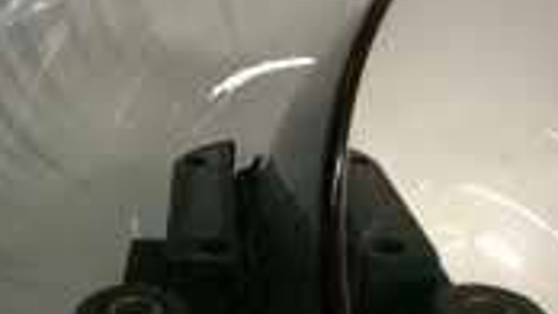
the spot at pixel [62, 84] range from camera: 12 centimeters
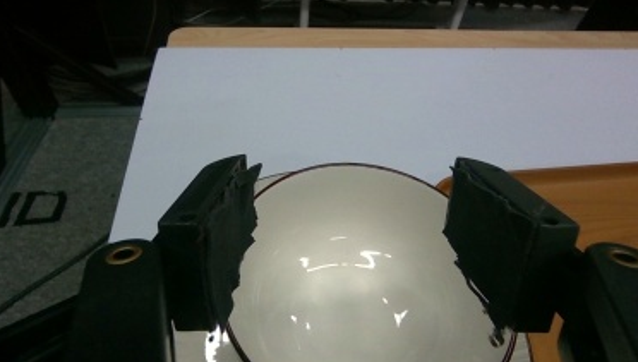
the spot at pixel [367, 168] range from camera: 18 centimeters
